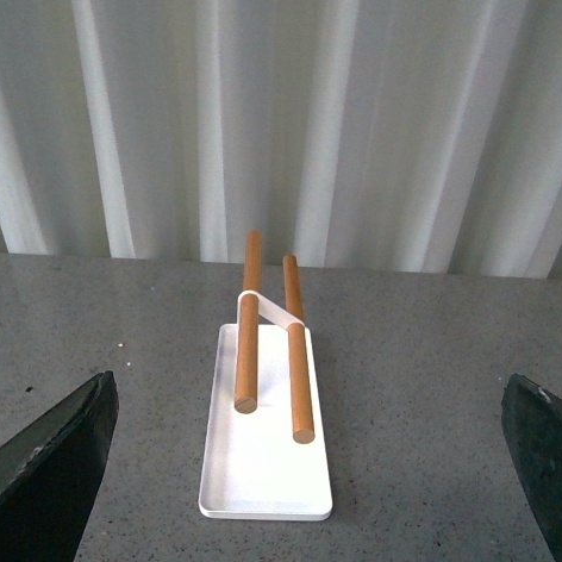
### From the fingertips, how far forward (along the gripper axis) is the white tray at pixel column 260, row 475?
19.2 centimeters

### What's the planar correction from the current tool axis to the white tray at pixel column 260, row 475?
1.0 centimeters left and 26.4 centimeters down

